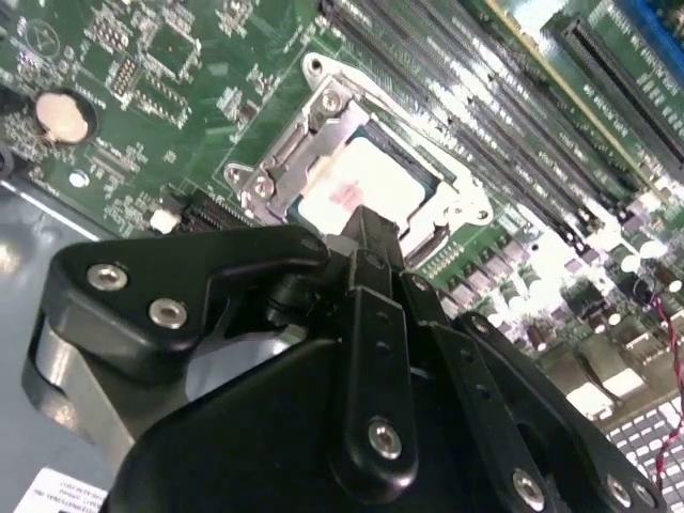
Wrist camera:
Give me the range from the camera to point (150, 49). Use cm. Leave out the unit. 16.1
Guess how far point (24, 228) is from the lens. Use cm. Leave out the unit. 17.5
Camera distance of point (224, 345)? Use cm. Leave out the unit. 10.3
Of the two, point (423, 167) and point (517, 486), which is closest to the camera? point (517, 486)
Is point (404, 77) nearer than 7 centimeters to the camera or not? Write 1 for yes and 0 for no. 0
Can you tell how far point (537, 497) is from the camera? Use cm. Leave out the unit. 6.6
